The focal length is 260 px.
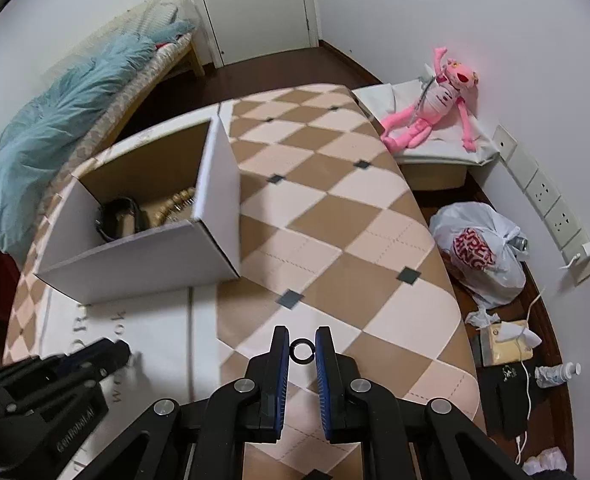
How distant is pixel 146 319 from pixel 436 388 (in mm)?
218

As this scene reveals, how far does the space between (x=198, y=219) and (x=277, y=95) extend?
313mm

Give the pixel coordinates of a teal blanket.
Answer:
(47, 157)

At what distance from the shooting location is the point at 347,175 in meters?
0.235

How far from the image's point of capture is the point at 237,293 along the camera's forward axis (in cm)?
18.4

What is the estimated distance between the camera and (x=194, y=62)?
1747 millimetres

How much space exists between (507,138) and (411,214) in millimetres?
595

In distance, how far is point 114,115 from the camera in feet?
2.119

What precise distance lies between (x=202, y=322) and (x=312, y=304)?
3.18 inches

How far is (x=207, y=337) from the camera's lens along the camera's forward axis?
168 millimetres

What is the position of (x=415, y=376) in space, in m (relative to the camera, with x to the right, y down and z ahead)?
(0.074, 0.082, 0.132)

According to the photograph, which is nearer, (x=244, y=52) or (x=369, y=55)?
(x=369, y=55)

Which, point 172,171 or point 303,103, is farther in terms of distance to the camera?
point 303,103

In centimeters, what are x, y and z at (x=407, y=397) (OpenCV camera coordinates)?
(6.8, 9.3, 12.6)

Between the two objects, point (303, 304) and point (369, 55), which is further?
point (369, 55)

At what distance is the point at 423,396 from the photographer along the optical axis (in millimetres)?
124

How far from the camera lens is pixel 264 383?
73mm

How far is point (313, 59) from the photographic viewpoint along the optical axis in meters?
1.709
